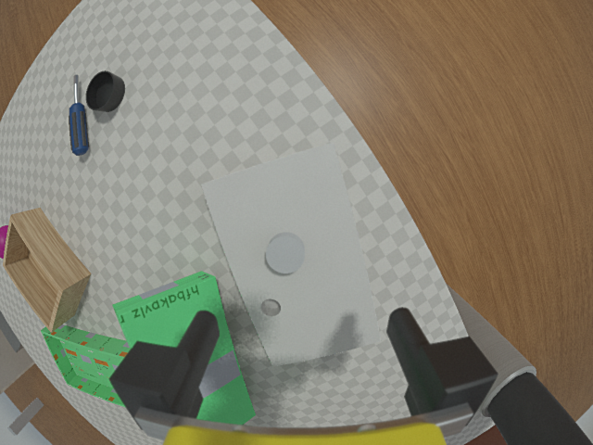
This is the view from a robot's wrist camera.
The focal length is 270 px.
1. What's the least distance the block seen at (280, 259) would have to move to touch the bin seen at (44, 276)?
~6 inches.
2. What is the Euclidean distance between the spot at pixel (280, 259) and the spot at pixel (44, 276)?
~11 inches.
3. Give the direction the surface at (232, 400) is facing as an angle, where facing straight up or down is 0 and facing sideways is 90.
~50°.
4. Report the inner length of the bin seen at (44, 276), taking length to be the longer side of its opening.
~4 inches.
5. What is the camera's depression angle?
~78°.
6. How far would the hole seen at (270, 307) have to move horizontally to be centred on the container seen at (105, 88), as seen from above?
~9 inches.
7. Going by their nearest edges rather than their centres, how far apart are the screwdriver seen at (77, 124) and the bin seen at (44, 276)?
~4 inches.
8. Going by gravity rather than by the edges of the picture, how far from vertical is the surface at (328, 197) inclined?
~90°.
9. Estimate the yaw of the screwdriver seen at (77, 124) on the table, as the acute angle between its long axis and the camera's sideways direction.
~80°.
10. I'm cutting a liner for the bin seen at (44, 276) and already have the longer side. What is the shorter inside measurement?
~3 inches.
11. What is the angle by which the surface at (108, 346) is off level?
~90°.
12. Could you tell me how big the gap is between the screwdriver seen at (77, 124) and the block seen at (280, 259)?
~5 inches.
